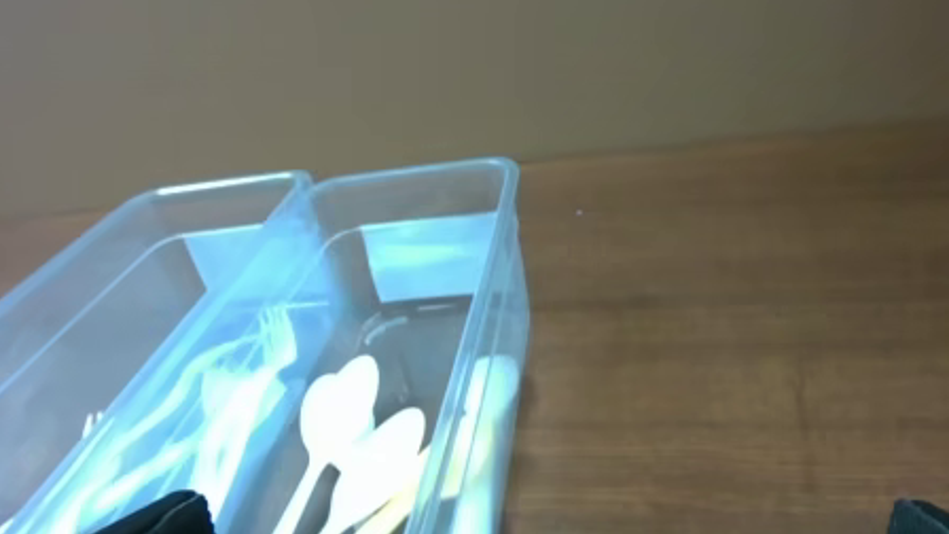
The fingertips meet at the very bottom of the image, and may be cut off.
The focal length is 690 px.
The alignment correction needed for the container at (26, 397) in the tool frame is 284 mm left and 141 mm down.
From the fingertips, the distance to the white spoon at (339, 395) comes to 306 mm.
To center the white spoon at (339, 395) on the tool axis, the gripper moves 116 mm left and 144 mm down.
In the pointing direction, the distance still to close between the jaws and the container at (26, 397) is 234 mm.
